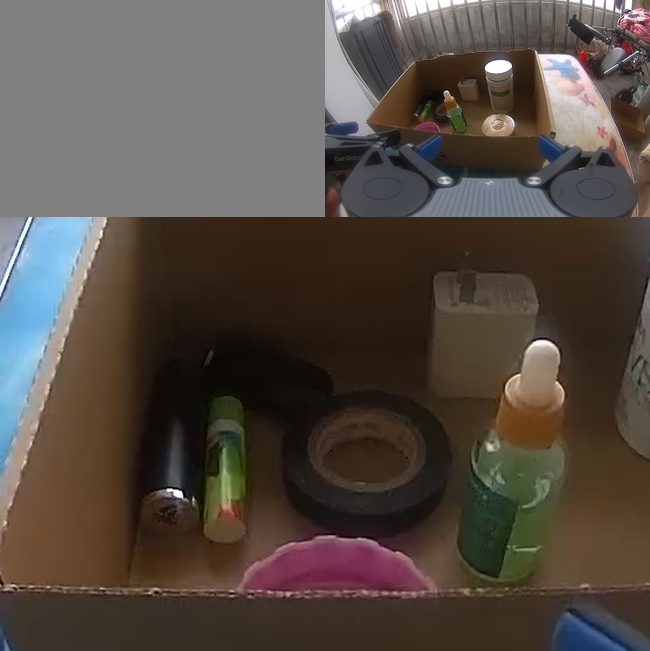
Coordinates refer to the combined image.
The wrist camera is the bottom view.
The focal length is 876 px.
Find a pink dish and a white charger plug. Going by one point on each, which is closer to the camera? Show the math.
Pink dish: at (336, 565), depth ≈ 27.0 cm
White charger plug: at (484, 333), depth ≈ 35.0 cm
Depths: 27.0 < 35.0
Closer: pink dish
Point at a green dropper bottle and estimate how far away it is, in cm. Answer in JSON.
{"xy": [514, 483], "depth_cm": 27.0}
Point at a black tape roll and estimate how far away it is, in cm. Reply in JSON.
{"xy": [365, 459], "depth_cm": 34.4}
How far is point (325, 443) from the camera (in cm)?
34.2
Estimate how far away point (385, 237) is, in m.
0.360
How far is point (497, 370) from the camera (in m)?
0.360
